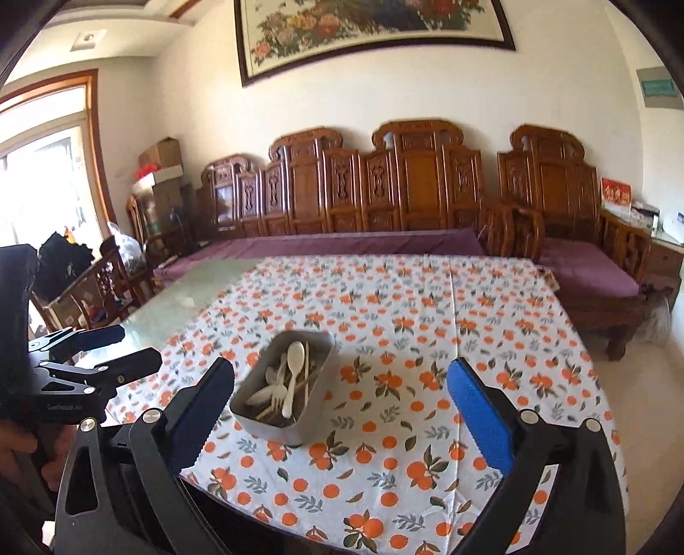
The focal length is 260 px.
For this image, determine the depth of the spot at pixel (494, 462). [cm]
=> Approximately 6.4 centimeters.
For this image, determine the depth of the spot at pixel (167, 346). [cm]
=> Approximately 57.6 centimeters.
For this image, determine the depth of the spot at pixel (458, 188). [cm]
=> Approximately 125.3 centimeters.
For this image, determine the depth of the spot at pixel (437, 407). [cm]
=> Approximately 35.2 centimeters.
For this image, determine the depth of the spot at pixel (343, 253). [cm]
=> Approximately 125.0 centimeters.
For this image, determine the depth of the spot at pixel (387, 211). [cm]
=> Approximately 142.5 centimeters.
